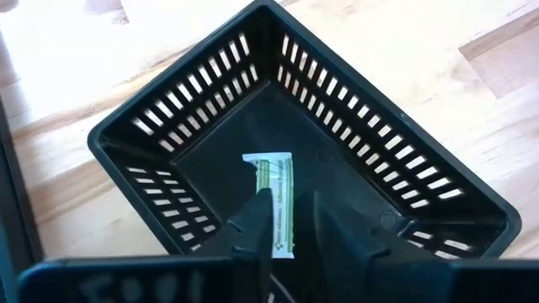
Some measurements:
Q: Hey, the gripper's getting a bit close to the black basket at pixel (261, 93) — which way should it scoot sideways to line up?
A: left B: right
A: A
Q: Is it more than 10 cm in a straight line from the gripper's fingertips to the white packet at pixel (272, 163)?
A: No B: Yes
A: A
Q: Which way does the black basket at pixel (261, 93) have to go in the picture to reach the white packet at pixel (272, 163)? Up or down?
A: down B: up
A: A
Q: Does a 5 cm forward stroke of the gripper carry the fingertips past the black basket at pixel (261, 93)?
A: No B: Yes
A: A
